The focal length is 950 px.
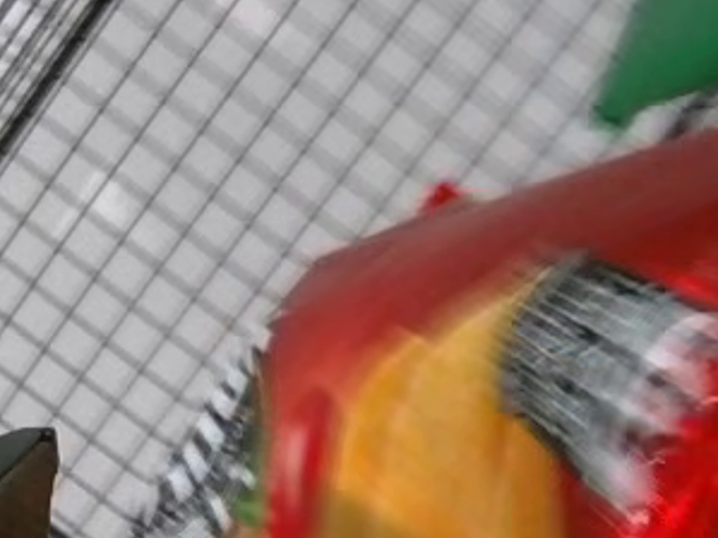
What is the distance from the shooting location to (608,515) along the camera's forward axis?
7.0cm

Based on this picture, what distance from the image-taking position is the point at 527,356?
8.4 cm

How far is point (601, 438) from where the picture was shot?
73 mm

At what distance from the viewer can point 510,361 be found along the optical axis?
0.281 ft

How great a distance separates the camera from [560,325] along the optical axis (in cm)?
8.3

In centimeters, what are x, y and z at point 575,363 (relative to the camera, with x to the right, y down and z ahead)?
(1.7, 0.8, 7.9)

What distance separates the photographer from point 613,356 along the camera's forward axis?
0.246ft

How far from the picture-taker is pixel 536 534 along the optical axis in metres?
0.075

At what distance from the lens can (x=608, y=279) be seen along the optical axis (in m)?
0.081

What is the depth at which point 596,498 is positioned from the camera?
0.234 feet
